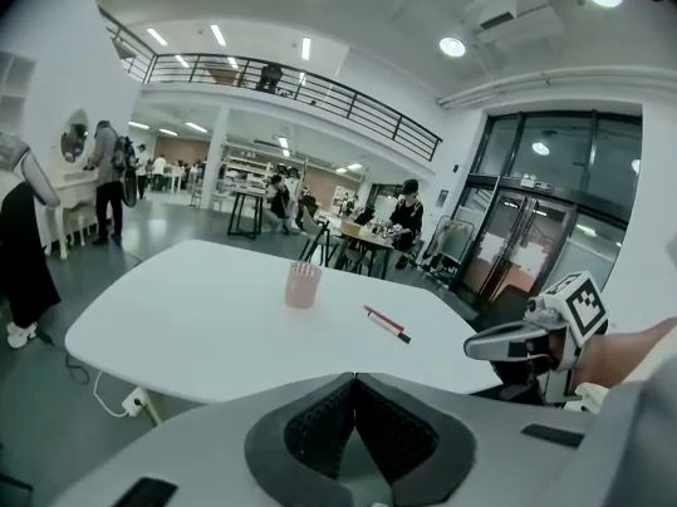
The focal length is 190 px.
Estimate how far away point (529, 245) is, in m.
2.593
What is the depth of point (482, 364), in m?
0.513
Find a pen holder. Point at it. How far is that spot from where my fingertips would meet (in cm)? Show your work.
Where the fingertips would meet: pixel (366, 367), depth ≈ 11.0 cm
Pen holder: pixel (305, 275), depth ≈ 45.0 cm
Forward = object depth − fingertip depth = 45.0 − 11.0 = 34.0 cm
Right of the fingertips ≈ -12.3 cm
Down from the fingertips ≈ -6.4 cm
Straight-line distance = √(forward² + right² + down²) = √(34.0² + (-12.3)² + (-6.4)²) = 36.7 cm
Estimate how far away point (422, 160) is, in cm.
441.4
